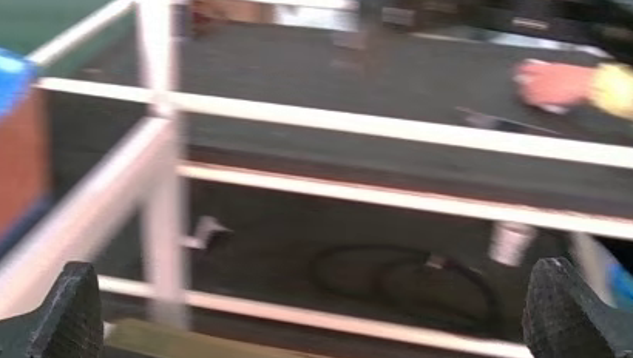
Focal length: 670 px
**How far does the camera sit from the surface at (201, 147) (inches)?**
43 in or so.

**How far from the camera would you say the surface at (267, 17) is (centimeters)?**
175 cm from the camera.

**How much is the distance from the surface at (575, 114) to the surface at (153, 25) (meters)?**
roughly 0.95 m

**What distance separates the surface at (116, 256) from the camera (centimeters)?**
I'd say 141 cm.

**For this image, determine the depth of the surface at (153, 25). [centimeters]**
I'd estimate 60 cm.

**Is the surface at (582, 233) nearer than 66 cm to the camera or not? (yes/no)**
no

